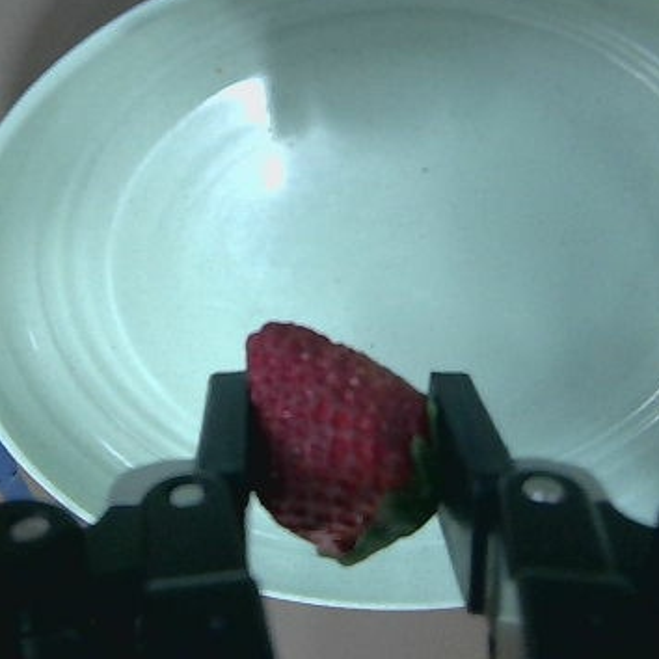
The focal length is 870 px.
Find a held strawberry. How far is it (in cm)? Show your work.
Pixel: (326, 458)
Endpoints: (334, 342), (351, 562)
Apparent size = √((351 - 334)² + (562 - 342)²) = 221 px
Actual size ≈ 3.5 cm
Depth = focal length × actual size / apparent size = 870 × 3.5 / 221 = 13.8 cm
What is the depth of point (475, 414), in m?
0.135
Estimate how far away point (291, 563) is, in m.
0.252
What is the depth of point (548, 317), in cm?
20.6
